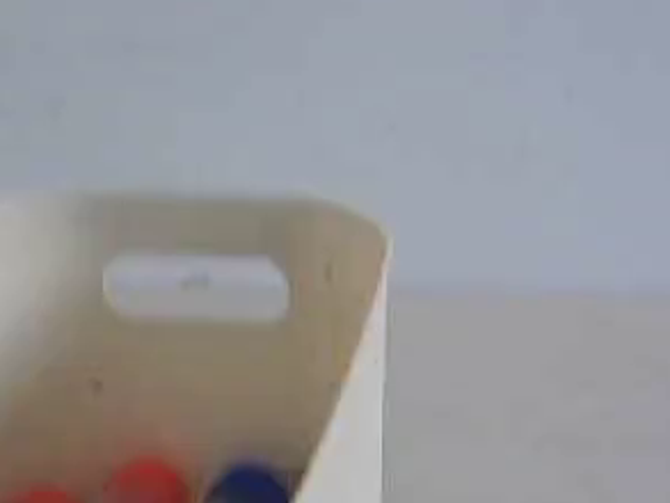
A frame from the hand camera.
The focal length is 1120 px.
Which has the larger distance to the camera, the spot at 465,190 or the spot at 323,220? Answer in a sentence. Given the spot at 465,190 and the spot at 323,220, the farther one from the lens is the spot at 465,190.
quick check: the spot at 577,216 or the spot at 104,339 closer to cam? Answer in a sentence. Of the spot at 577,216 and the spot at 104,339, the lower depth value goes to the spot at 104,339.
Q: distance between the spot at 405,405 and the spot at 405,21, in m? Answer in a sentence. A straight line from the spot at 405,405 to the spot at 405,21 would be 0.214 meters long.
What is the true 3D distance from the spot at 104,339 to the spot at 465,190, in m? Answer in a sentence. The segment joining the spot at 104,339 and the spot at 465,190 has a length of 0.265 meters.
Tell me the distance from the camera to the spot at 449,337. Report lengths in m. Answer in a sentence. The spot at 449,337 is at a depth of 0.629 meters.
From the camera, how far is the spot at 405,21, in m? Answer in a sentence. From where the picture was taken, the spot at 405,21 is about 0.626 meters away.
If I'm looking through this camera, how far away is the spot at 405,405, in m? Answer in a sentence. The camera is separated from the spot at 405,405 by 0.562 meters.
